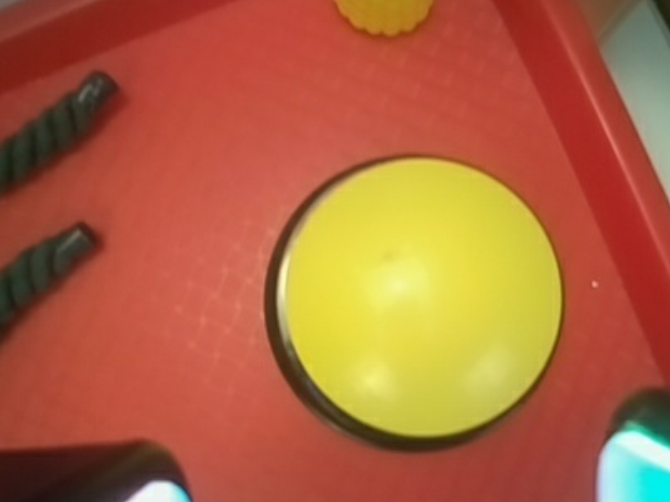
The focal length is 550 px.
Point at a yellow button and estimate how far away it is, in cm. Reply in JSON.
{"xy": [414, 298], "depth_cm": 13.2}
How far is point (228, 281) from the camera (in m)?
0.17
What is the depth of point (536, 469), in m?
0.17
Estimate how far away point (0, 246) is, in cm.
16.2
